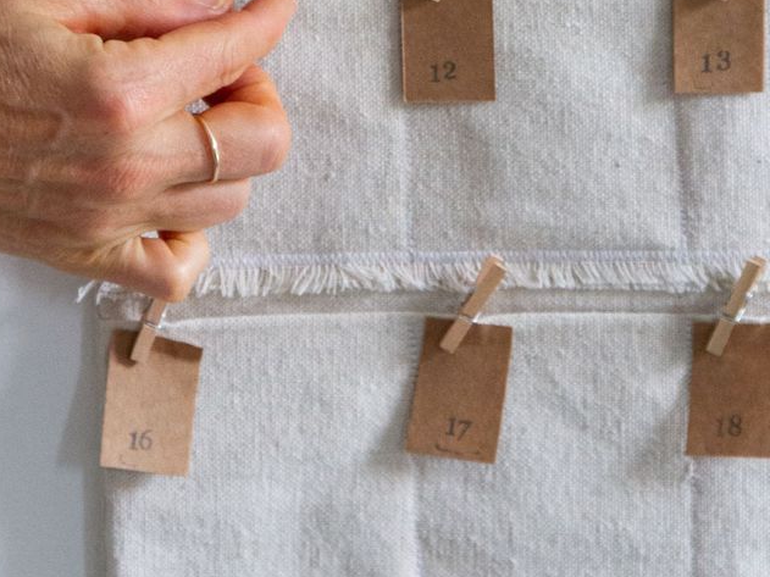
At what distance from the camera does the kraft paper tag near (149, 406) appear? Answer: 49.8 cm
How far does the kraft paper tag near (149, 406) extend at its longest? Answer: 3.7 cm
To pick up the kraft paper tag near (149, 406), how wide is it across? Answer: 2.5 cm
